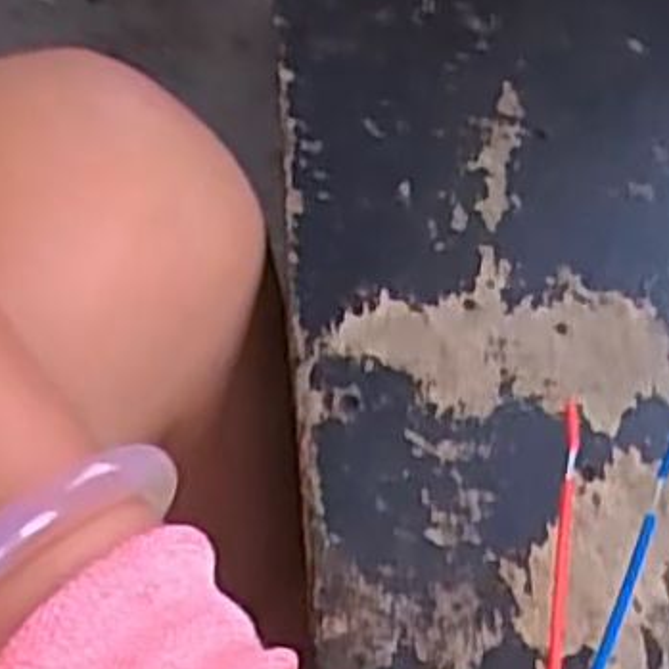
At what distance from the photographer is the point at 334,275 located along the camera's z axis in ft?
1.26

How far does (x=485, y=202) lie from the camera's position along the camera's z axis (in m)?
0.40

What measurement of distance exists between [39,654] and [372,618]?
0.362ft

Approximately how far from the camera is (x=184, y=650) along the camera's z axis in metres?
0.23

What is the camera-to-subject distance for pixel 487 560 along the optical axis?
325mm

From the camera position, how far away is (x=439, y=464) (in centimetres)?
34.4

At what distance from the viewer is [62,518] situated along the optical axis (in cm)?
24.5

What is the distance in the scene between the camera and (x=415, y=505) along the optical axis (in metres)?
0.34

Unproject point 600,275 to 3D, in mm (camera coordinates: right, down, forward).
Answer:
(82, -18, 384)

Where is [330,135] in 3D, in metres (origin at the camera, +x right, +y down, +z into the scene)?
(-0.001, -0.065, 0.420)

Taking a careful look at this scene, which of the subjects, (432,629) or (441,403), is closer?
(432,629)

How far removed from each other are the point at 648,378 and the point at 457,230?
0.08m

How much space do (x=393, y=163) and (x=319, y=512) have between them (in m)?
0.13

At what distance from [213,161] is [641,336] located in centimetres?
13.5

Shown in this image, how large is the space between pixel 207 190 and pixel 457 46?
131 mm

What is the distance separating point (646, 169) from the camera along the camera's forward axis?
1.361 ft

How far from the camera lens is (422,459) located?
0.34 m

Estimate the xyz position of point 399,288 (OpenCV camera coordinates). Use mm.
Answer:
(20, -14, 379)

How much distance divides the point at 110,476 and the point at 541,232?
0.627ft
